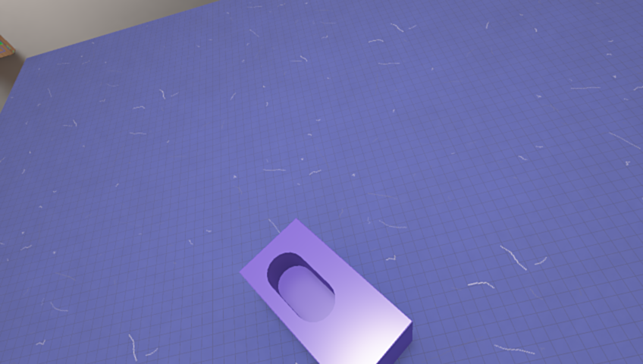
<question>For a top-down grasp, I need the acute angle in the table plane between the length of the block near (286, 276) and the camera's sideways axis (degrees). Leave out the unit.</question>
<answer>46</answer>
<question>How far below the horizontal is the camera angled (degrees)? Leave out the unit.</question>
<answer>55</answer>
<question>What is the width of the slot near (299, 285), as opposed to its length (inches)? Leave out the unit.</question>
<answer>1</answer>
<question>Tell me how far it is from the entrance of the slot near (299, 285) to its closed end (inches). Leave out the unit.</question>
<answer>1</answer>
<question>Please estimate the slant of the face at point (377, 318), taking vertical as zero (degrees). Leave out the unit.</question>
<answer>90</answer>
